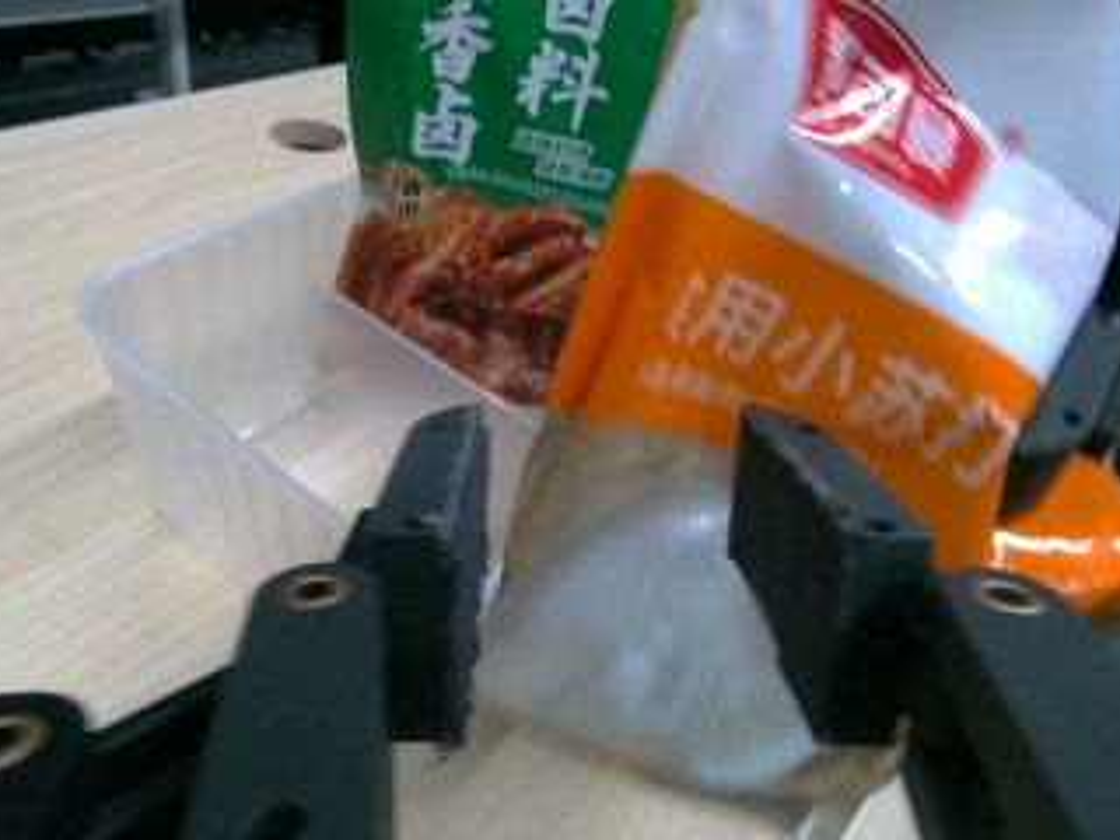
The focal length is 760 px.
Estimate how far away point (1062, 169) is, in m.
0.134
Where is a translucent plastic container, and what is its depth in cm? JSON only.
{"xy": [274, 393], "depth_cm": 31.2}
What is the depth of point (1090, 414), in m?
0.140
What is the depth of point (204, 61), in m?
2.058
